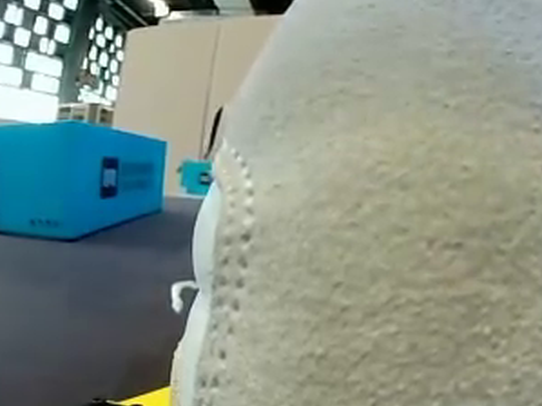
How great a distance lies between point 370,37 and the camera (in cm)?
5.0

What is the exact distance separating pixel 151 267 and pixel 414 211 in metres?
0.336

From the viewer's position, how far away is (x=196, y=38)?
247.4 centimetres

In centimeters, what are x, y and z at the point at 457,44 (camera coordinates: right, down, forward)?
(2.5, -2.4, 4.7)

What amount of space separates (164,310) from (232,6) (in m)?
5.994

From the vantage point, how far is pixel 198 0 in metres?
5.575

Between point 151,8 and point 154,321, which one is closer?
point 154,321

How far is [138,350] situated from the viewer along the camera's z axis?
18.5 centimetres

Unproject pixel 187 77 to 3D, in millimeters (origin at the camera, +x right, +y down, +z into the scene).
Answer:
(-594, -856, 2497)

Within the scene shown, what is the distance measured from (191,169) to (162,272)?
4.956 ft

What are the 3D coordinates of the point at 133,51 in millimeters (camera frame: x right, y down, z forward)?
(-1078, -1134, 2615)

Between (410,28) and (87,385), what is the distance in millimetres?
176

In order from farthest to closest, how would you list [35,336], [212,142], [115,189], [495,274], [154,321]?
[212,142] > [115,189] > [154,321] > [35,336] > [495,274]

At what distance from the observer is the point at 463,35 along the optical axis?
0.154 feet

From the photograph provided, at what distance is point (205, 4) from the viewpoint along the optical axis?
18.406ft

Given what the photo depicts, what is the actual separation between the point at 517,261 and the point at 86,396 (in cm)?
16.5

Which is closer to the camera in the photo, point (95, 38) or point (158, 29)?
point (158, 29)

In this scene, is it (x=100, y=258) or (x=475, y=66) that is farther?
(x=100, y=258)

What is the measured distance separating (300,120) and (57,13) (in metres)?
6.859

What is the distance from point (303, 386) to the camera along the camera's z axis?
0.139ft

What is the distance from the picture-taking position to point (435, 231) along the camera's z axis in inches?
1.66

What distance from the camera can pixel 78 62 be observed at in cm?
529.9

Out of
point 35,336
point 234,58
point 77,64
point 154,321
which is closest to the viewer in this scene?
point 35,336
